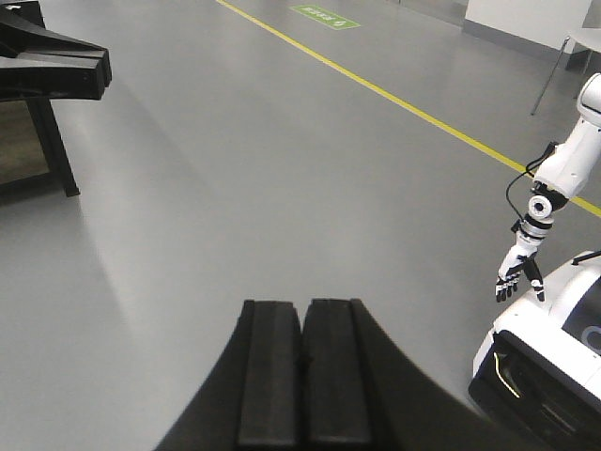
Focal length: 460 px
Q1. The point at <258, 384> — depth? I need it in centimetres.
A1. 8.6

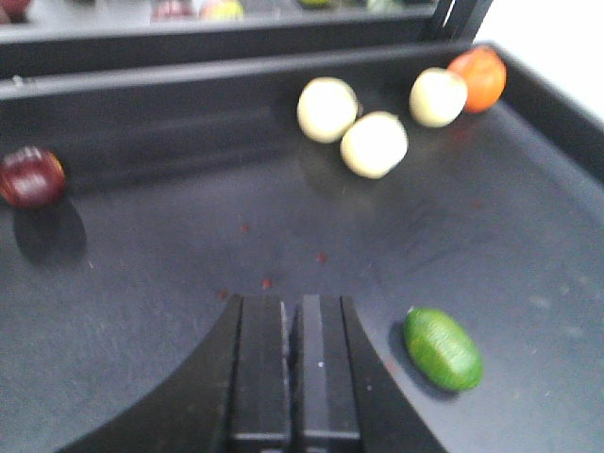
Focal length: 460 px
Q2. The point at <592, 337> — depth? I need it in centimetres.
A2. 51.2

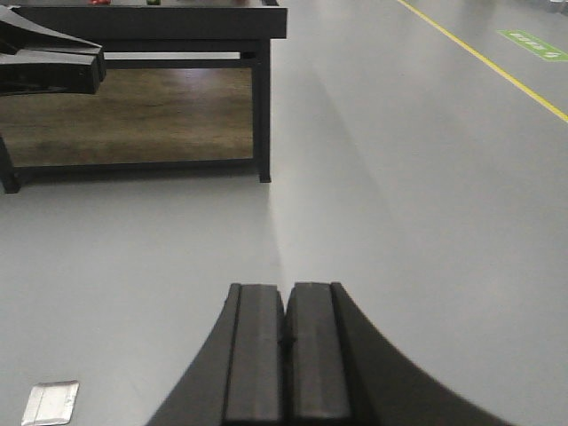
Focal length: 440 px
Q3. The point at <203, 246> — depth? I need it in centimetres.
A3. 154.3

